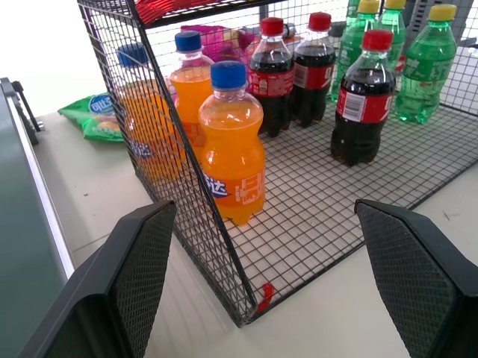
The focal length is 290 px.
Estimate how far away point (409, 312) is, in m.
0.072
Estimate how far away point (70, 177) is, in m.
0.393
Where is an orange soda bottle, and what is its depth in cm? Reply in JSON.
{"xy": [231, 145], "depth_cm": 24.8}
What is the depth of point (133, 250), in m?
0.068
